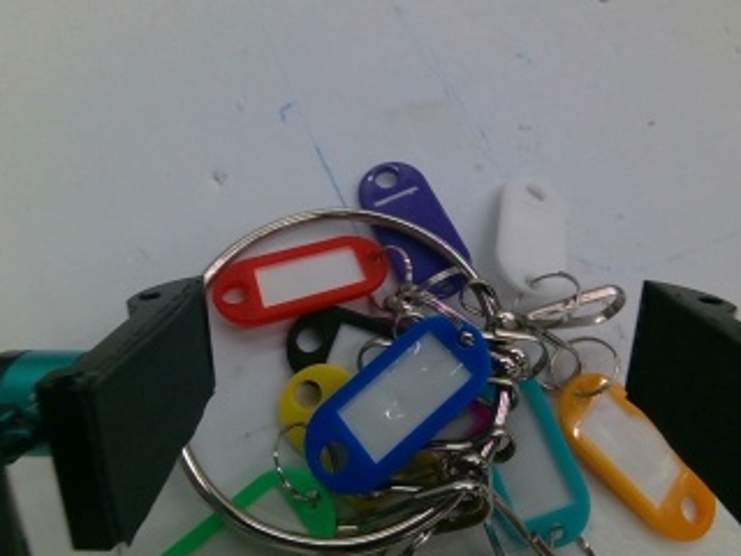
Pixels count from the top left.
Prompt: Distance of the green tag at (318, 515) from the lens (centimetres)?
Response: roughly 10.6 cm

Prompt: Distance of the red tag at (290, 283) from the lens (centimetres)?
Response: roughly 13.7 cm

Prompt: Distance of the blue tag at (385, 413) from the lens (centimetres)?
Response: roughly 11.1 cm

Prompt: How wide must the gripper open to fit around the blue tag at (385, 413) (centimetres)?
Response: roughly 2.1 cm

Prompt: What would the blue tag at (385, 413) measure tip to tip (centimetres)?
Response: roughly 4.7 cm

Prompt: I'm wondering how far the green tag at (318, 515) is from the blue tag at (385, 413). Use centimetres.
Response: roughly 2.5 cm

